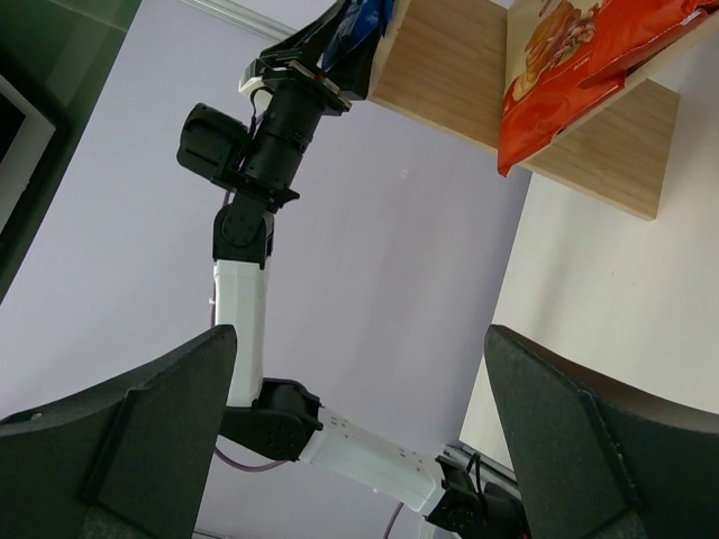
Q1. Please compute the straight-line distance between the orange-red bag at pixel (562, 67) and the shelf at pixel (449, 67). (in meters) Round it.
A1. 0.16 meters

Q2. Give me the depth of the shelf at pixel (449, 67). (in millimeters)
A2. 551 millimeters

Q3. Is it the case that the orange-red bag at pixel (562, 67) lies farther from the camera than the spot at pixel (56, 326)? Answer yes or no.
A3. no

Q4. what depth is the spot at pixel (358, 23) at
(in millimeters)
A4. 436 millimeters

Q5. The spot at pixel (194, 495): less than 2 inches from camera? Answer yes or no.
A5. no

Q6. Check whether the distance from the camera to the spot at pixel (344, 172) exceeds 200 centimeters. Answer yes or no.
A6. no

